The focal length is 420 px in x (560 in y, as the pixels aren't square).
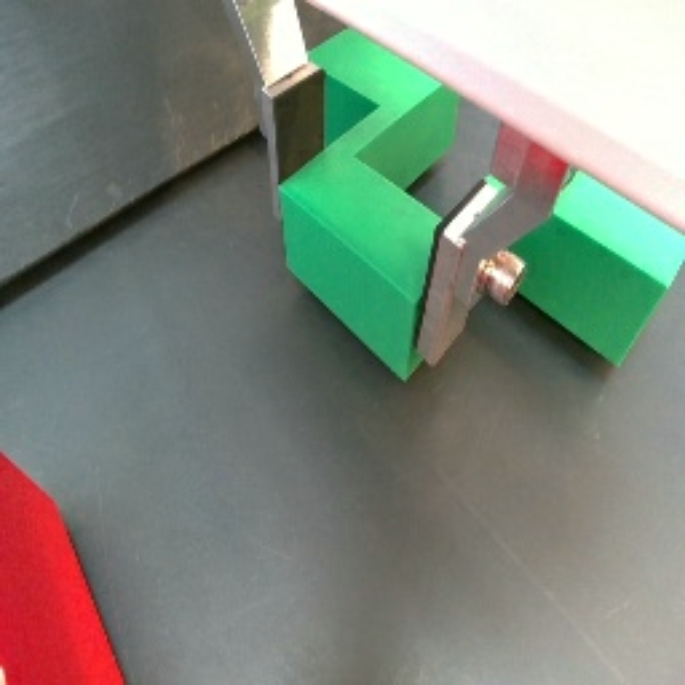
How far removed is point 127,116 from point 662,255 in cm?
21.6

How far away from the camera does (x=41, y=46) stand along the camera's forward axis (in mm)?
173

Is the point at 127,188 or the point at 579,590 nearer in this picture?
the point at 579,590

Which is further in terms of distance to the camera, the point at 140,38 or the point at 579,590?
the point at 140,38

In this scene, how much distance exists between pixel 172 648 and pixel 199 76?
0.185 meters

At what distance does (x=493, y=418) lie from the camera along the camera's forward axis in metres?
0.144

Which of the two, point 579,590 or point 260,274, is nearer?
point 579,590

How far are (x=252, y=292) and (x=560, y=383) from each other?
121 mm

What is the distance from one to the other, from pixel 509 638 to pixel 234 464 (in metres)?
0.090

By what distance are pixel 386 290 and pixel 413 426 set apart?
3.6cm

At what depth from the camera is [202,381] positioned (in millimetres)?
154

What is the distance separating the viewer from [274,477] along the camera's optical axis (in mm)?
136

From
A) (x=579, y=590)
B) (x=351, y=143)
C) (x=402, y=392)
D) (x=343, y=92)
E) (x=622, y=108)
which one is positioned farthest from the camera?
(x=343, y=92)

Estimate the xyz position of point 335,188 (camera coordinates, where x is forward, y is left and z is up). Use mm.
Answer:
(155, -1, 44)

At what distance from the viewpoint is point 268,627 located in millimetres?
115

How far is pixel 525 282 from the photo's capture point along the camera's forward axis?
16.1cm

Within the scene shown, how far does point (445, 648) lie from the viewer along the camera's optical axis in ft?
0.366

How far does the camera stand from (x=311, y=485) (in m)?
0.134

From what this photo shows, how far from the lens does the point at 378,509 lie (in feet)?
0.427

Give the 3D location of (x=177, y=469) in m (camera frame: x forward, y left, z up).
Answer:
(0.138, 0.052, -0.031)

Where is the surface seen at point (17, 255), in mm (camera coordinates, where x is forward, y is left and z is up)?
(171, 131, 28)

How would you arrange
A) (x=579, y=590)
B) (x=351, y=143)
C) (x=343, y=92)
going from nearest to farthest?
(x=579, y=590)
(x=351, y=143)
(x=343, y=92)

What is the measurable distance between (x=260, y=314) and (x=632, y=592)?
0.139 m
